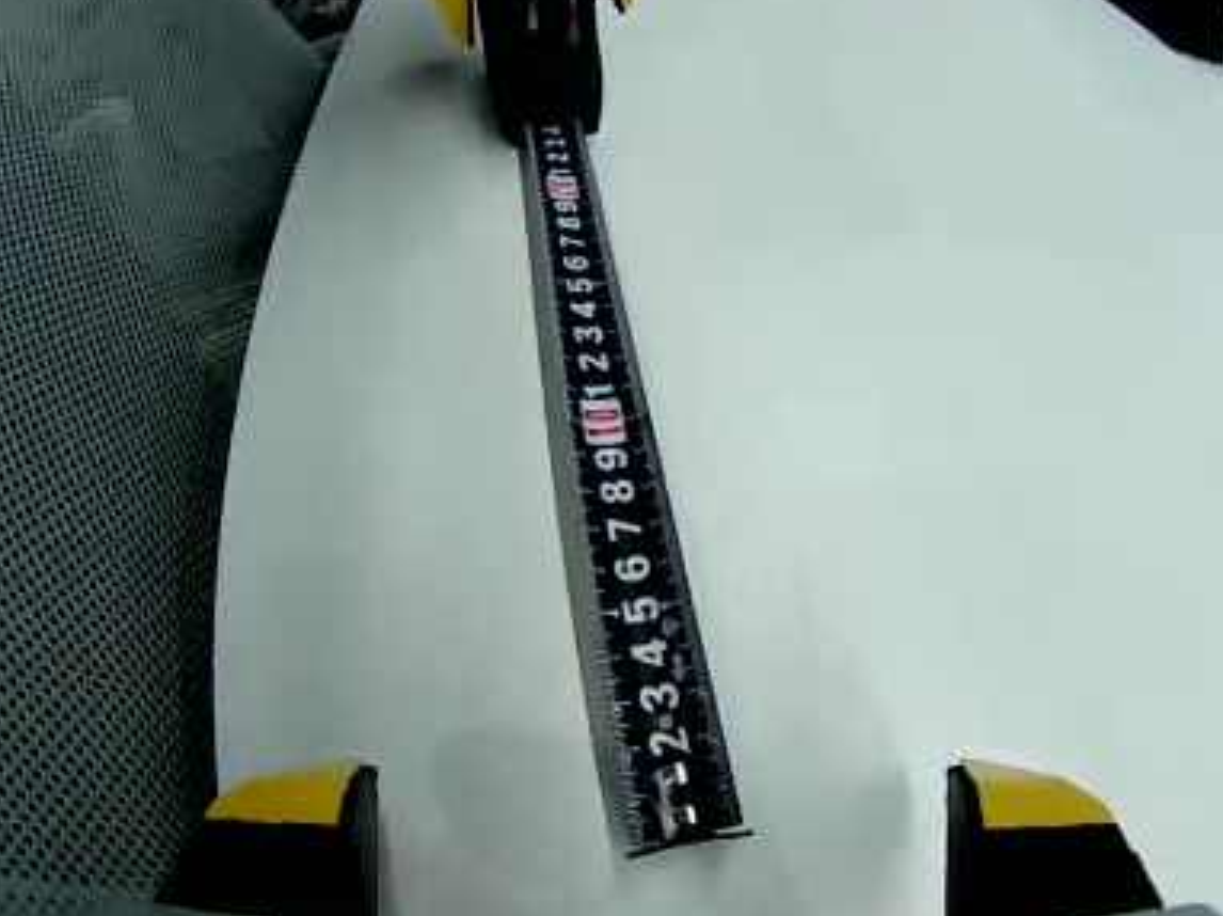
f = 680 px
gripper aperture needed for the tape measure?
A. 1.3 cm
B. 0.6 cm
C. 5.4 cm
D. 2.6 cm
D.

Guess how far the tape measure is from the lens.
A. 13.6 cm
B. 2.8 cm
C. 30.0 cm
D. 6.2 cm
A.

